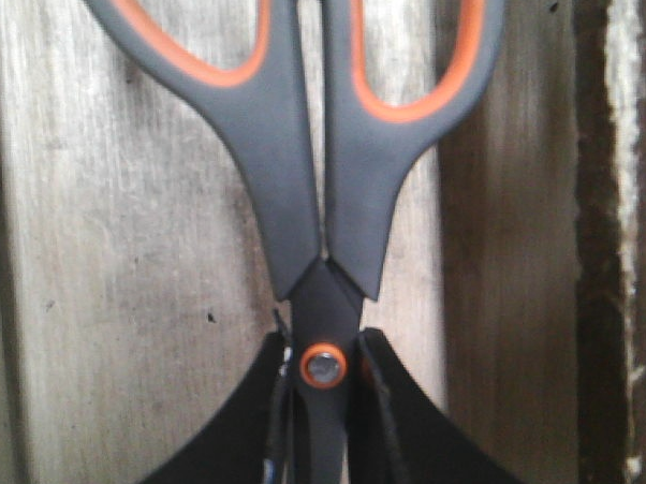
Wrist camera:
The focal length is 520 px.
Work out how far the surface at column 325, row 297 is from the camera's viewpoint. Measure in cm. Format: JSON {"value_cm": 10.9}
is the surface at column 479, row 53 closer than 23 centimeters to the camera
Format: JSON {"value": true}
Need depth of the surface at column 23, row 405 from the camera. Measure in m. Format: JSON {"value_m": 0.142}
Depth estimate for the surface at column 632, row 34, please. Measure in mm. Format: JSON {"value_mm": 92}
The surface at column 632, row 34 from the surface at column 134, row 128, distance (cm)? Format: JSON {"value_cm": 11.9}
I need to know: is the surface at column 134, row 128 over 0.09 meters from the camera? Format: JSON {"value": true}
